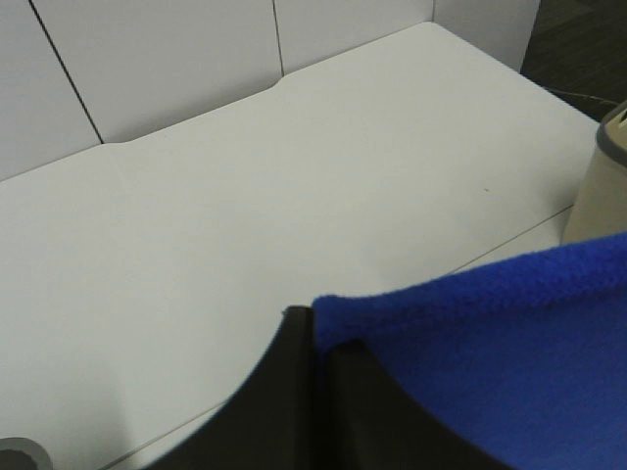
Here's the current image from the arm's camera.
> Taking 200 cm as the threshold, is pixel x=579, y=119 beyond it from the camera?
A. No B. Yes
A
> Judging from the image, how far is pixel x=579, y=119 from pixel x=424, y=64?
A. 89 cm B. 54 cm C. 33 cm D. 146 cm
C
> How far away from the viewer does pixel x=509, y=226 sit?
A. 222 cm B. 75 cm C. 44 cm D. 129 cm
B
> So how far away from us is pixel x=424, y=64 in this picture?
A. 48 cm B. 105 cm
B
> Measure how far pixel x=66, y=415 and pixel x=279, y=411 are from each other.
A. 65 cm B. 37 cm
A
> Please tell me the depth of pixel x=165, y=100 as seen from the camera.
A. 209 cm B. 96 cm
B
